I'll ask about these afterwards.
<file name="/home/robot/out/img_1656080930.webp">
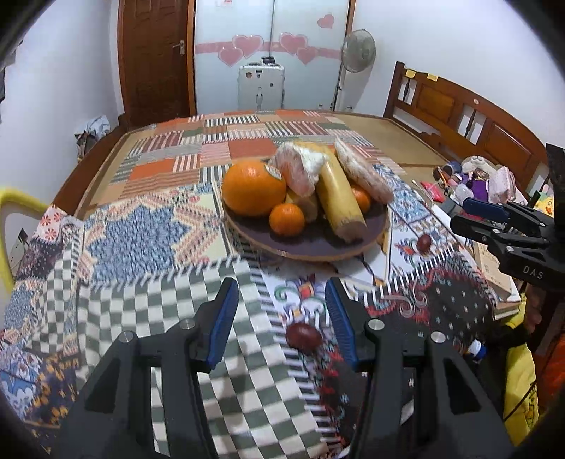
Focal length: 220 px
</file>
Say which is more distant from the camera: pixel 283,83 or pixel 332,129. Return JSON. {"answer": "pixel 283,83"}
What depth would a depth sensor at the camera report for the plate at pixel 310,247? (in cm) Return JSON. {"answer_cm": 20.5}
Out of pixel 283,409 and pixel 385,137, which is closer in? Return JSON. {"answer": "pixel 283,409"}
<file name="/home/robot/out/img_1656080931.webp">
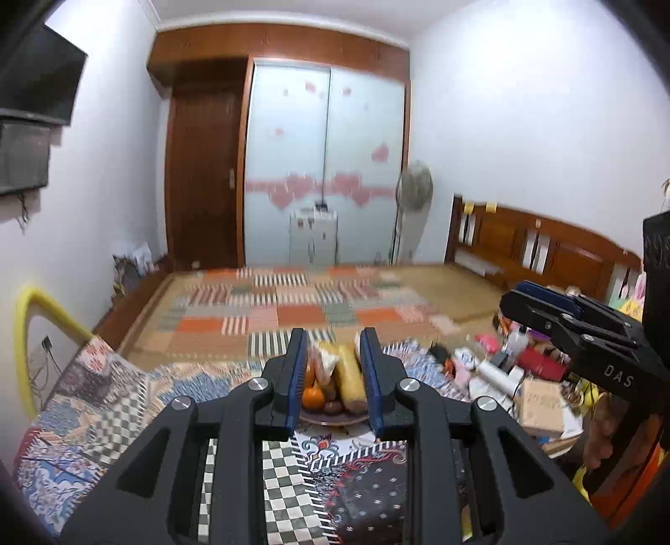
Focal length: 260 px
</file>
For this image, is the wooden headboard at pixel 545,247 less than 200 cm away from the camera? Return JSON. {"answer": true}
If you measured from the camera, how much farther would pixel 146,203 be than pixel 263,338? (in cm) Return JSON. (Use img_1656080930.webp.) {"answer_cm": 11.2}
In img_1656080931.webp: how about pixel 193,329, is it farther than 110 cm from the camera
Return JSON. {"answer": false}
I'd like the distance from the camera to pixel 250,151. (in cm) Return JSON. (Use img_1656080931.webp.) {"answer_cm": 193.5}
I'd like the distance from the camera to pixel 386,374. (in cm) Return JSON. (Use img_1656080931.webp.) {"answer_cm": 8.4}
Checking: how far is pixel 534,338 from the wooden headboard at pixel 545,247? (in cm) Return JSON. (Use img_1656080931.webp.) {"answer_cm": 61.9}
